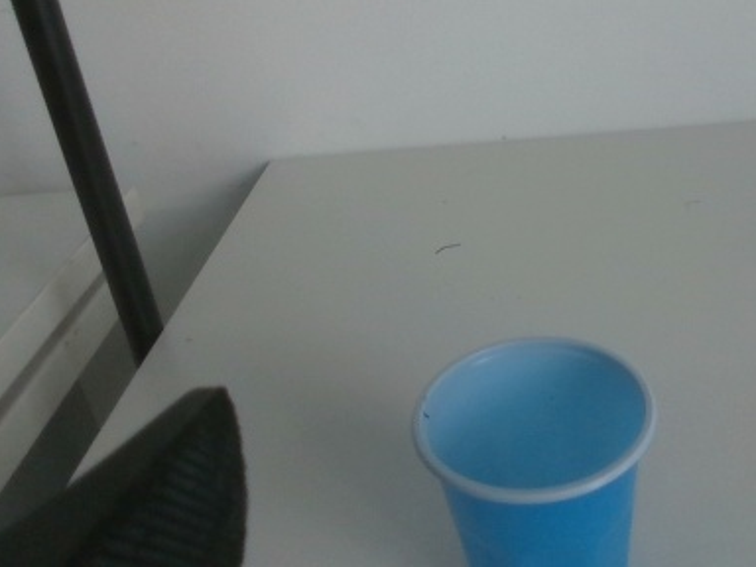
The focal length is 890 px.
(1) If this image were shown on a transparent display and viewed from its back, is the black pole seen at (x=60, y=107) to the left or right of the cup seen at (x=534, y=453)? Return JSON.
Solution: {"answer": "right"}
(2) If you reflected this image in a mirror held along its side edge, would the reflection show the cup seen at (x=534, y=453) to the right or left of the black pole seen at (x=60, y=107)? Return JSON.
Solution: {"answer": "left"}
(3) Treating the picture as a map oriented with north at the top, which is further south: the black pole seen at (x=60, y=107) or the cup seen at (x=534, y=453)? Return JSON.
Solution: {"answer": "the cup"}
